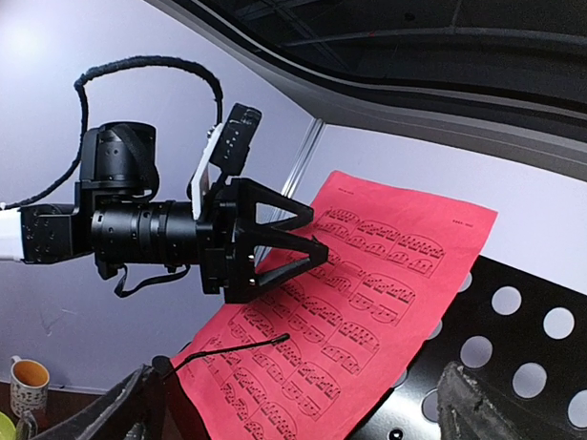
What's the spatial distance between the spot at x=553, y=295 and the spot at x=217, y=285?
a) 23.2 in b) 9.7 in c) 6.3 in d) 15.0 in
b) 9.7 in
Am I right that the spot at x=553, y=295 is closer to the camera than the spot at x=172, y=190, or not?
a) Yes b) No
a) Yes
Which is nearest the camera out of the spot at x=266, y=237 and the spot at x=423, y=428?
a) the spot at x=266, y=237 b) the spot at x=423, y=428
b) the spot at x=423, y=428
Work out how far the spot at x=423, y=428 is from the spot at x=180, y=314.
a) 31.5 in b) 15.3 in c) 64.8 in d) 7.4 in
a) 31.5 in
